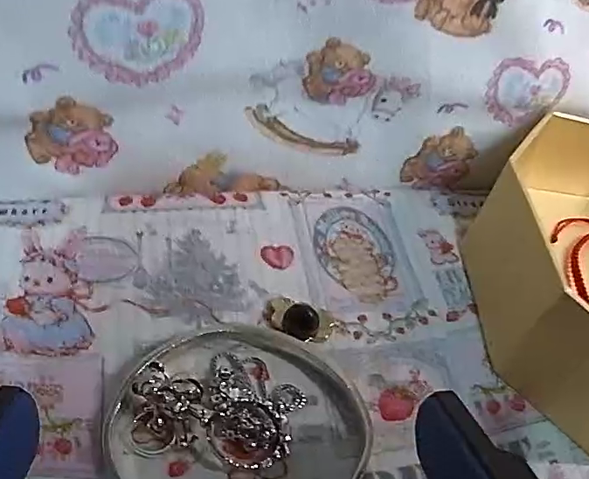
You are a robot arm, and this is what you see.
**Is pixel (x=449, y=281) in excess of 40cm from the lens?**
no

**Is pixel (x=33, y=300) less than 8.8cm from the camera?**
no

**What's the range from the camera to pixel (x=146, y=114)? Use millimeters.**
154mm

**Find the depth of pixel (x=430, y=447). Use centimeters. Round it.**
11cm

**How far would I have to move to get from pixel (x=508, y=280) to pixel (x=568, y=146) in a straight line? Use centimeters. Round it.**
8cm

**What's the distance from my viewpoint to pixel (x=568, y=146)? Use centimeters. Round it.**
19cm

